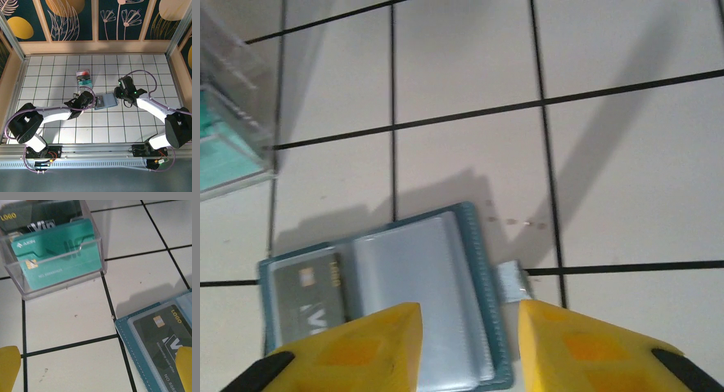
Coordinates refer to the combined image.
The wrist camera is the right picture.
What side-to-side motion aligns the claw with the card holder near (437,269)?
Left: 16 millimeters.
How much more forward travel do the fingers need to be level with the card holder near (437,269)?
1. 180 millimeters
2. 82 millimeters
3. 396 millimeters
2
